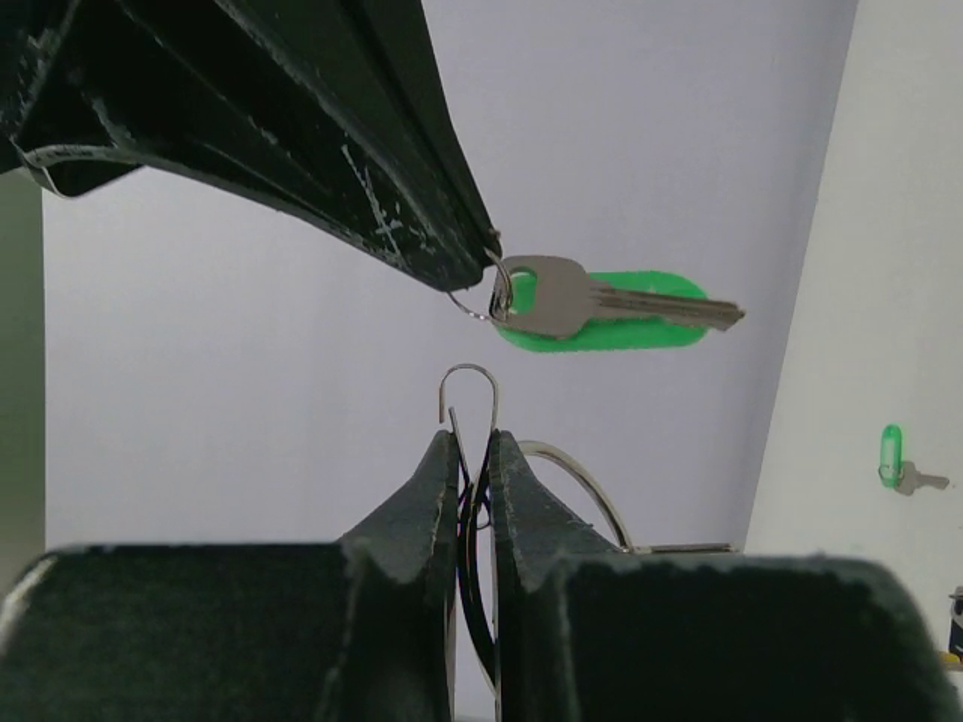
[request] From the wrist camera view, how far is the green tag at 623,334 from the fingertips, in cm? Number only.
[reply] 4.9
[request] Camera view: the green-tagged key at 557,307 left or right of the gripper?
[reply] right
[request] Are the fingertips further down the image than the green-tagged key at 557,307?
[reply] yes
